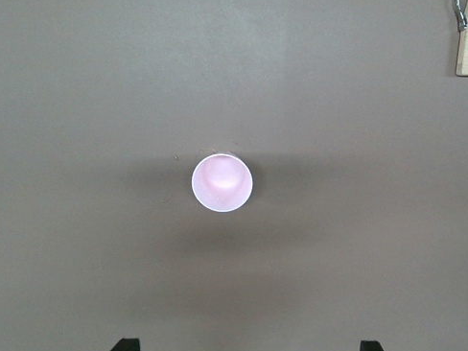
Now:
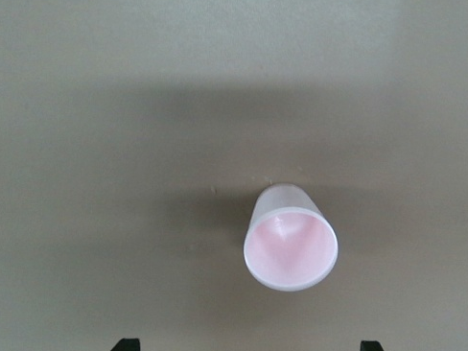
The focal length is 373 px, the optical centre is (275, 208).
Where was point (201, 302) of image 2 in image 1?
[172, 243]
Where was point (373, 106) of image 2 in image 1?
[278, 97]
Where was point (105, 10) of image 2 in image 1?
[105, 43]
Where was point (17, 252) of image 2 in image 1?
[42, 207]
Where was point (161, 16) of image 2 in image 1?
[139, 46]
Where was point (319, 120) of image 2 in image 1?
[243, 107]
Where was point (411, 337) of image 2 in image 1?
[331, 270]
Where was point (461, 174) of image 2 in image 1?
[345, 141]
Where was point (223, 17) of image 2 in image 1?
[177, 45]
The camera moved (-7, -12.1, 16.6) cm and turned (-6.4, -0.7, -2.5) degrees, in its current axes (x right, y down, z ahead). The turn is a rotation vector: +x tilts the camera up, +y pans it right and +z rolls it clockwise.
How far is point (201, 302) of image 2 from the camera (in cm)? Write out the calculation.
Same point in image 1: (172, 243)
Lens distortion: small
With the camera's turn undone = (172, 243) rotated by (6.4, 0.7, 2.5) degrees = (177, 197)
Shift in y = 197 - 302 = -105 px
Pixels from centre = 197 - 208 = -11 px
Depth = (focal length × move down - pixels from centre × move ahead) / shift = (373 × (-12.1) - (-11) × 16.6) / (-105) = (-4513.3 - (-182.6)) / (-105) = -4330.7 / (-105) = 41.2 cm
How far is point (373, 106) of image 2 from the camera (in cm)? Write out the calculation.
Same point in image 1: (278, 97)
Lens distortion: small
With the camera's turn undone = (278, 97) rotated by (6.4, 0.7, 2.5) degrees = (289, 50)
Shift in x = 289 - 373 = -84 px
Pixels from centre = 289 - 275 = 14 px
Depth = (focal length × move right - pixels from centre × move ahead) / shift = (373 × (-7) - 14 × 16.6) / (-84) = (-2611 - 232.4) / (-84) = -2843.4 / (-84) = 33.9 cm
